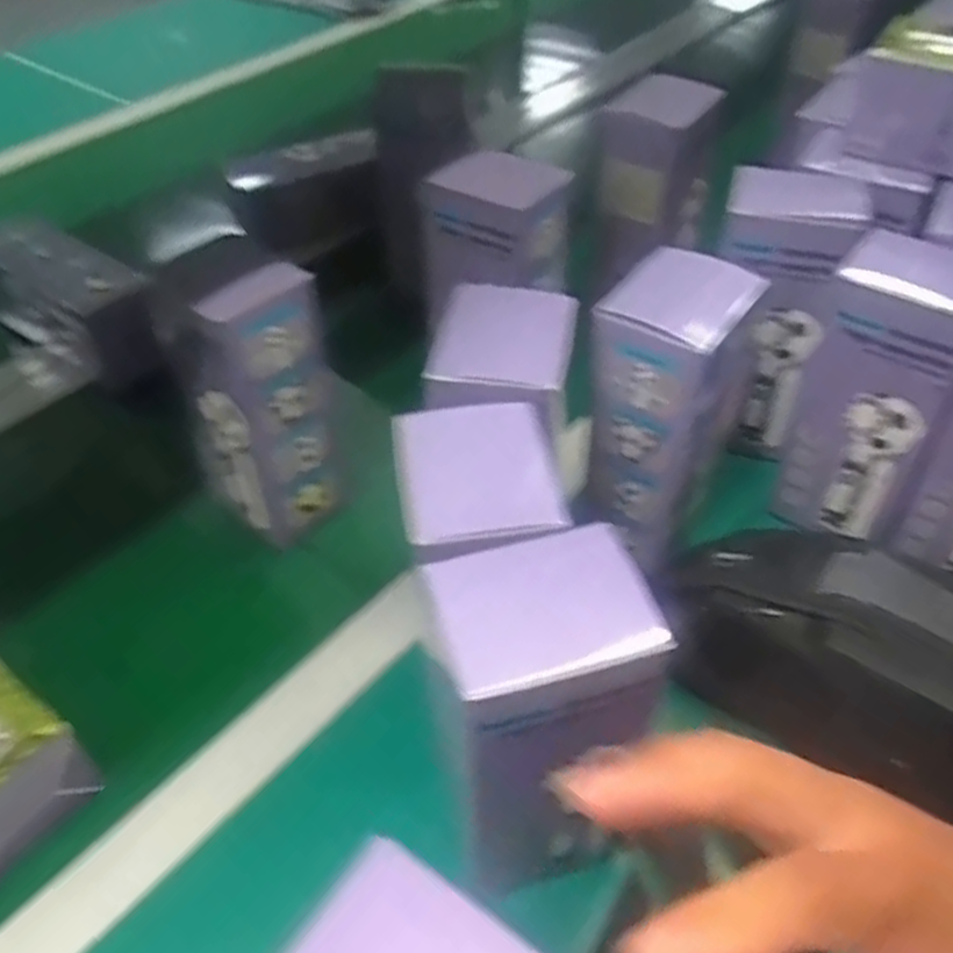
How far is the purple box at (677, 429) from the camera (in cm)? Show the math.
Opposite edges: (711, 256), (647, 574)
Actual span: about 19.3 cm
Apparent span = sqrt((711 - 647)^2 + (574 - 256)^2) = 324 px
Focal length: about 880 px
Distance = focal length * actual span / apparent span = 880 * 19.3 / 324 = 52.4 cm
